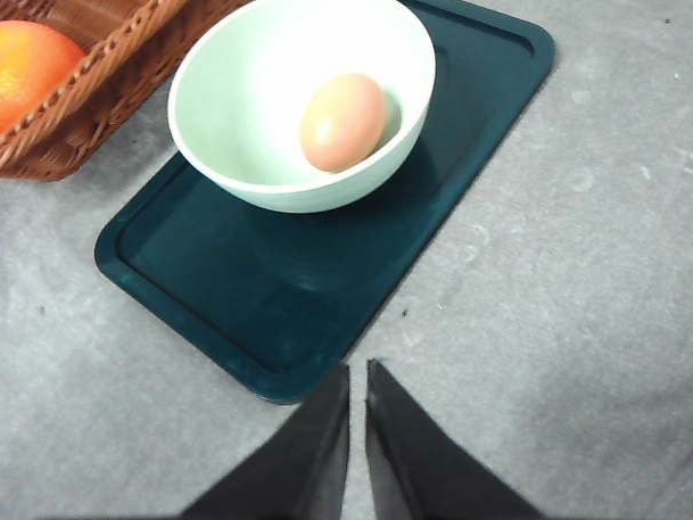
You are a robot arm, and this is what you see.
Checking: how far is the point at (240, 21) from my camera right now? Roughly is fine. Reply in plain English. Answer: Relative to the camera, the point at (240, 21) sits at a depth of 11 inches.
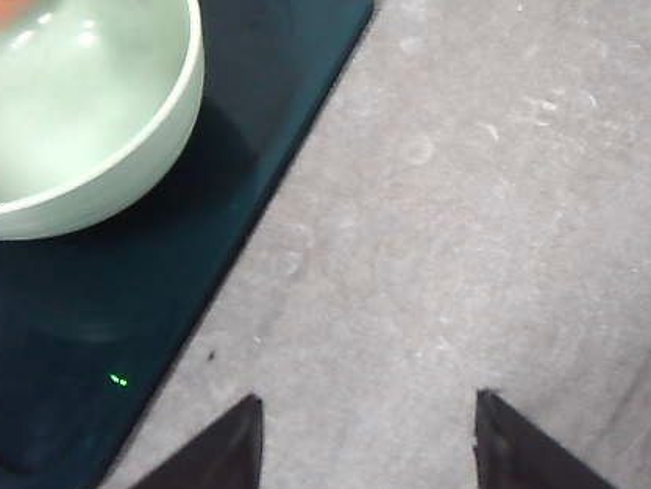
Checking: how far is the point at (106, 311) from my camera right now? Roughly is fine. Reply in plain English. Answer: Relative to the camera, the point at (106, 311) sits at a depth of 11 inches.
